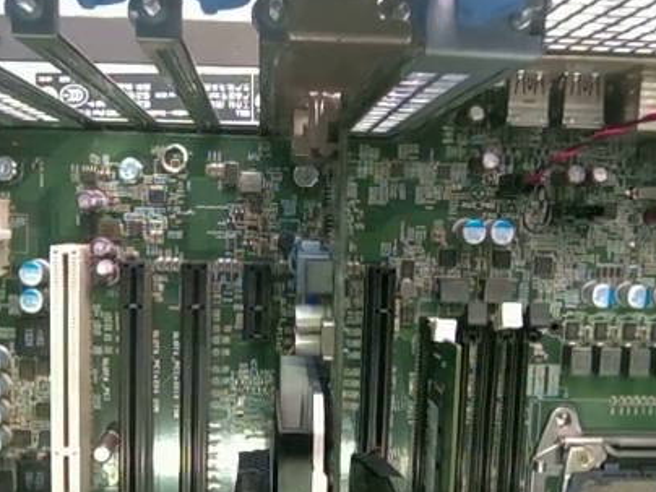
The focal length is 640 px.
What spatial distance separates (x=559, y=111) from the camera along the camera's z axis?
209 millimetres

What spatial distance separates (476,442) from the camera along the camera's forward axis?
223 millimetres

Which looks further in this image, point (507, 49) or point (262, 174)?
point (262, 174)

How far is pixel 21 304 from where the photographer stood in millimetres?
201

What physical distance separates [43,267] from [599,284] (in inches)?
7.28

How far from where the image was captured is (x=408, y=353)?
22.1cm

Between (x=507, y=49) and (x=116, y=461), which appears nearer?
(x=507, y=49)

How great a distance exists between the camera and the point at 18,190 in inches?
8.09

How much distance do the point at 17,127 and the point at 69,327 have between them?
0.068 metres

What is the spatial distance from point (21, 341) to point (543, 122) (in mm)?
182

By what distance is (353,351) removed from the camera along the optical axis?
0.717 ft

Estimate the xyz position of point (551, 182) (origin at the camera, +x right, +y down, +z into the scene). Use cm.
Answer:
(7.5, -2.1, 22.3)

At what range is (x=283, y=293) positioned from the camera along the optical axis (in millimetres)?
216

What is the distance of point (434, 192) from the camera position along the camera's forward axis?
22.1cm

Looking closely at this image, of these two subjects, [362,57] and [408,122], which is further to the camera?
[408,122]

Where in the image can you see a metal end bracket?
(301,411)

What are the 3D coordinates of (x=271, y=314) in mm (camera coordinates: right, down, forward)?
(-19, 23, 216)

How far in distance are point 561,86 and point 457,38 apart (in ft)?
0.373
